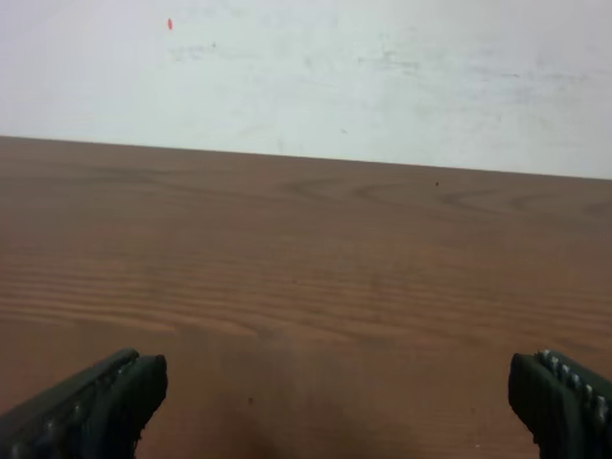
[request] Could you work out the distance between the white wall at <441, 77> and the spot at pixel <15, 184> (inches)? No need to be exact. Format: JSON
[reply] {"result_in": 22}
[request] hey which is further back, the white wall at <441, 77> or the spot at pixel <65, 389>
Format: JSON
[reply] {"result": "white wall at <441, 77>"}
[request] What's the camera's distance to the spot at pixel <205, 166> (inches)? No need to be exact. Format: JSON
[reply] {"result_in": 23}
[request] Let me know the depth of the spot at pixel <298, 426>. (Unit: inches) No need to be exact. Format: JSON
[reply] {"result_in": 10}
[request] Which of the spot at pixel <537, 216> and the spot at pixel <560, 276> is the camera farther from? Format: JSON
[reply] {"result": "spot at pixel <537, 216>"}
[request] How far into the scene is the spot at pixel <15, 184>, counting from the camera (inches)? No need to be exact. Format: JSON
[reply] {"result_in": 21}
